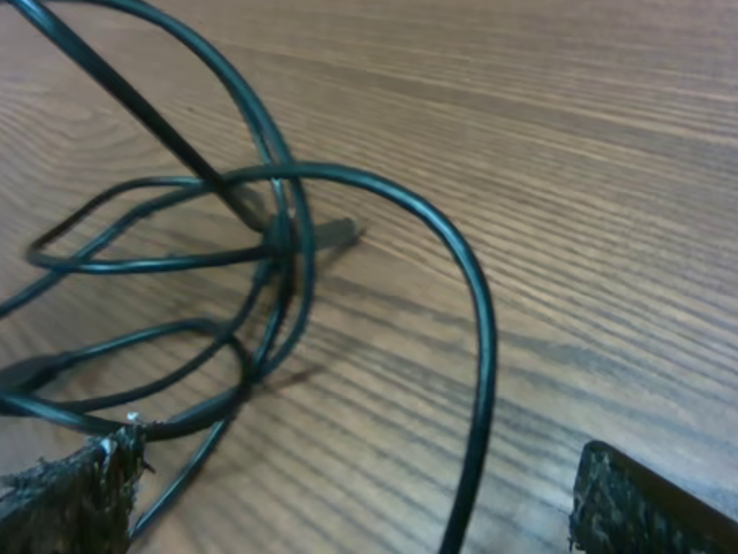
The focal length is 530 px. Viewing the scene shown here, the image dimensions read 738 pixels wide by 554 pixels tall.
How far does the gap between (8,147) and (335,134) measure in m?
0.279

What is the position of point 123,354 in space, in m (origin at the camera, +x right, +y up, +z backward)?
(-0.108, -0.034, -0.229)

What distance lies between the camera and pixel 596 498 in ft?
0.281

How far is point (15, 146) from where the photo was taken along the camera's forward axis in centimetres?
38.1

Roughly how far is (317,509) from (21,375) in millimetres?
160

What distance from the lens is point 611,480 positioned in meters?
0.082

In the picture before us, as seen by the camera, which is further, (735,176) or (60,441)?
(60,441)

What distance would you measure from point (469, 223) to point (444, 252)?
0.016 m

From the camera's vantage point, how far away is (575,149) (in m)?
0.210

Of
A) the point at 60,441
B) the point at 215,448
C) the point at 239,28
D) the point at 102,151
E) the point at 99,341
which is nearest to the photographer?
the point at 215,448

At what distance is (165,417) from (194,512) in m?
0.041

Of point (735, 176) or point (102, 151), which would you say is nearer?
point (735, 176)

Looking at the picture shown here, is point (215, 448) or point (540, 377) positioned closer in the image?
point (540, 377)

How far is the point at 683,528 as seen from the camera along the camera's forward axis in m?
0.065

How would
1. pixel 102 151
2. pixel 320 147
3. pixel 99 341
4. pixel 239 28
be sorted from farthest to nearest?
pixel 239 28
pixel 102 151
pixel 320 147
pixel 99 341

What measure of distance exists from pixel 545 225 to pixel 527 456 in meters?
0.085

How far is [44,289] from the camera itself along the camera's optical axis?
273 mm

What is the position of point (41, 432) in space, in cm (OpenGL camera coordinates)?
(-14.0, -6.6, -22.1)

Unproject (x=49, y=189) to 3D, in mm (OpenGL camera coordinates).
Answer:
(-205, 56, -330)

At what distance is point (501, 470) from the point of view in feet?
0.507

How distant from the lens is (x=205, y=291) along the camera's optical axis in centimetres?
23.4

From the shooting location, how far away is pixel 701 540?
62 millimetres

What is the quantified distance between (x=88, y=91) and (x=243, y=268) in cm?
26.2
